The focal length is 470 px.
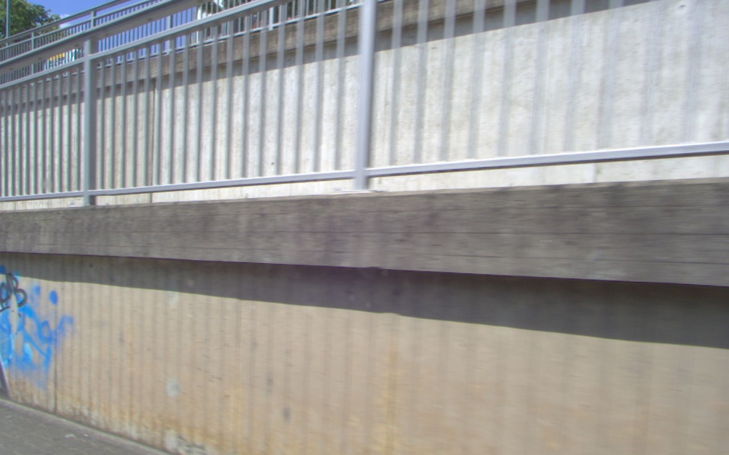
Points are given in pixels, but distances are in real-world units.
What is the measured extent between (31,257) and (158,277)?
165 centimetres

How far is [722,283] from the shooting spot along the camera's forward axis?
1.59 metres

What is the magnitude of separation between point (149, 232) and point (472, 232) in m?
2.03

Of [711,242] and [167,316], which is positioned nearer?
[711,242]

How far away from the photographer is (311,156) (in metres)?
6.78

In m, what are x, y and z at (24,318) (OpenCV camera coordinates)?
(-2.93, 0.75, 3.85)

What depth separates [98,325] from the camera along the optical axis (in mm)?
3324

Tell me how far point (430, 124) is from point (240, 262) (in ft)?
3.99

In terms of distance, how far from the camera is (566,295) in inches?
73.8

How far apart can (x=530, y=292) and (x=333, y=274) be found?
0.94 meters

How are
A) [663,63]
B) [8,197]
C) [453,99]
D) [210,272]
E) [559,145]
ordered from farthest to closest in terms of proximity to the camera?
[559,145], [8,197], [210,272], [453,99], [663,63]

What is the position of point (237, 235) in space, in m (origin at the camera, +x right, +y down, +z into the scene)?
(-0.71, 0.04, 2.57)

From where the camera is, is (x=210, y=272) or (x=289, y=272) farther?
(x=210, y=272)

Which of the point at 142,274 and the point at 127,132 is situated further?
the point at 127,132

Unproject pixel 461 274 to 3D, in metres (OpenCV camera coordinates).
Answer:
(0.40, 0.19, 1.98)

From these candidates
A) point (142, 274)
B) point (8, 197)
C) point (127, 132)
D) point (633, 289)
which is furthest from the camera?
point (8, 197)

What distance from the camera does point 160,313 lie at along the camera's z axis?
3.01m

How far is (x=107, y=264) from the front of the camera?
10.8ft

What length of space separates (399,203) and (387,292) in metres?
0.42

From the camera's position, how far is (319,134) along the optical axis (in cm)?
251

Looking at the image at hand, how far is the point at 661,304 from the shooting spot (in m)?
1.75

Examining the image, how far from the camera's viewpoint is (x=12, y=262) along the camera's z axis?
3978 mm

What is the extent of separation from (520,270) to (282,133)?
1.50 metres
